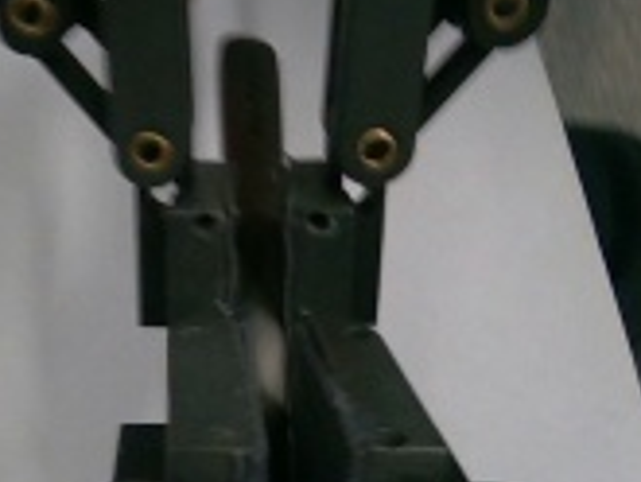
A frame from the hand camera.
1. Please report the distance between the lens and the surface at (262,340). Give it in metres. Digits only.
0.100
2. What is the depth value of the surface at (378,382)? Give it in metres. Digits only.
0.086
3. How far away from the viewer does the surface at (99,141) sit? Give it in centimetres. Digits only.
21.1
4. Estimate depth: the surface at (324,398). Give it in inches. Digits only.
3.3
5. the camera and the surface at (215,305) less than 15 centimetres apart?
Yes
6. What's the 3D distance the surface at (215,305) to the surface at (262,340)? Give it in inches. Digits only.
0.3
